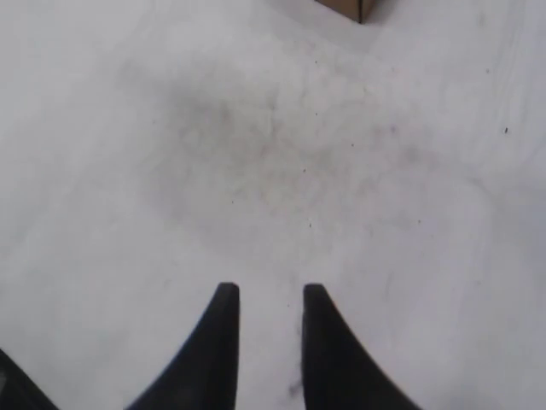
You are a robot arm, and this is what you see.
The range from the camera to the spot at 350,261 is 30.1 centimeters.
The range from the camera to the spot at 492,73 is 30.3 centimeters.
The range from the camera to the spot at 39,187 is 41.3 centimeters.
The range from the camera to the spot at 502,72 is 30.1 centimeters.
The range from the camera to the spot at 483,110 is 29.9 centimeters.
